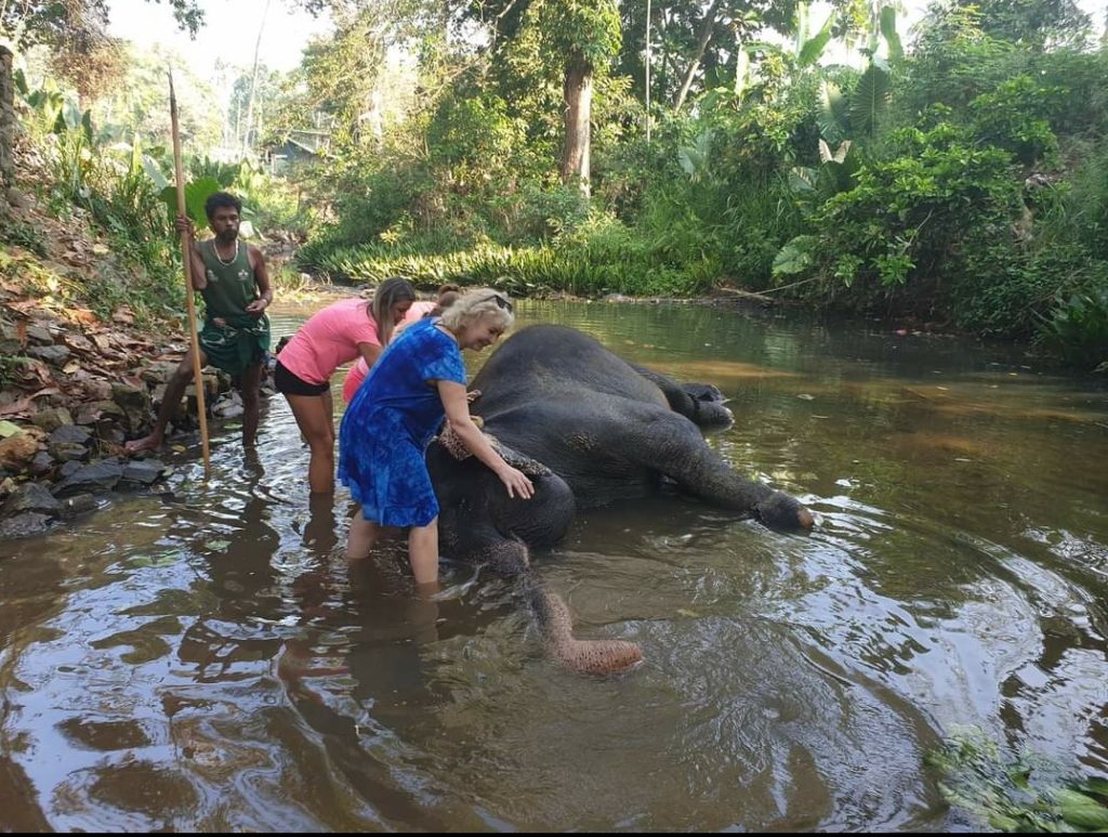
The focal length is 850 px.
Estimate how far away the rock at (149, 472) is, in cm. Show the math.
Edge pixels: (121, 472), (170, 472)
Real size ≈ 30.6 cm
Size in pixels = 170 − 121 = 49 px
Distance from the camera = focal length × real size ÷ size in pixels = 850 × 30.6 ÷ 49 = 530.8 cm
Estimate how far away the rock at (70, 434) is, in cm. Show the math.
Edge pixels: (49, 434), (91, 436)
Real size ≈ 27.2 cm
Size in pixels = √((91 − 49)² + (436 − 434)²) = 42 px
Distance from the camera = focal length × real size ÷ size in pixels = 850 × 27.2 ÷ 42 = 550.5 cm
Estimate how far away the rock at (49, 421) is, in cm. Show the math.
Edge pixels: (33, 424), (70, 412)
Real size ≈ 25.0 cm
Size in pixels = √((70 − 33)² + (424 − 412)²) = 39 px
Distance from the camera = focal length × real size ÷ size in pixels = 850 × 25.0 ÷ 39 = 544.9 cm
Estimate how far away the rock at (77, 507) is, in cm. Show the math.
Edge pixels: (59, 515), (98, 499)
Real size ≈ 23.6 cm
Size in pixels = √((98 − 59)² + (515 − 499)²) = 42 px
Distance from the camera = focal length × real size ÷ size in pixels = 850 × 23.6 ÷ 42 = 477.6 cm
